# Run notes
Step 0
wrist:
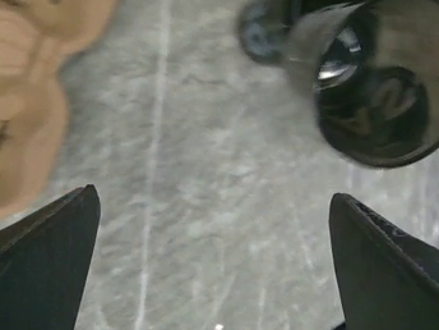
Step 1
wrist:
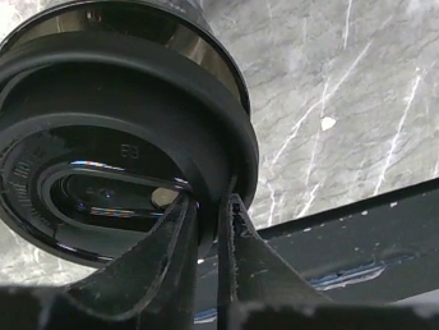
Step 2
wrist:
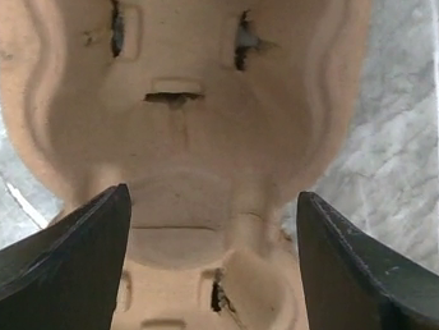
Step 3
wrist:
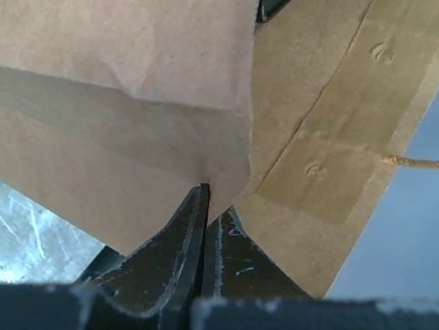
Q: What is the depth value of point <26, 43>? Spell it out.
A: Thirteen centimetres.
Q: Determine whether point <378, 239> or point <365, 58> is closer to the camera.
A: Point <365, 58>.
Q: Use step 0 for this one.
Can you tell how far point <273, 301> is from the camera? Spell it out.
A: Fifty-one centimetres.
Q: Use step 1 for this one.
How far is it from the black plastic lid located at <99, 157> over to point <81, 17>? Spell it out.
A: Four centimetres.
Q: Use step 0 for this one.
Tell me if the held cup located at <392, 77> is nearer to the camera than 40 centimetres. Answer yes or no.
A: Yes.
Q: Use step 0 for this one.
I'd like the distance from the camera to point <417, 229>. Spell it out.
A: Sixty centimetres.
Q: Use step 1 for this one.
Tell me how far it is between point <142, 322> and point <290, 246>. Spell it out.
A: Thirty centimetres.
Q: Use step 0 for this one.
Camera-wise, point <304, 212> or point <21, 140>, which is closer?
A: Point <21, 140>.
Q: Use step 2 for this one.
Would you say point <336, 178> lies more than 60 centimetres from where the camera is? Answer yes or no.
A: No.
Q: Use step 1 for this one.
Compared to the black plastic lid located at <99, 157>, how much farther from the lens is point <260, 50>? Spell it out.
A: Twelve centimetres.
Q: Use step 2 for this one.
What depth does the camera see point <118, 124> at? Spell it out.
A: Eighteen centimetres.
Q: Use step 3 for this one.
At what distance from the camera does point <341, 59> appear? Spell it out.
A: Twenty-four centimetres.
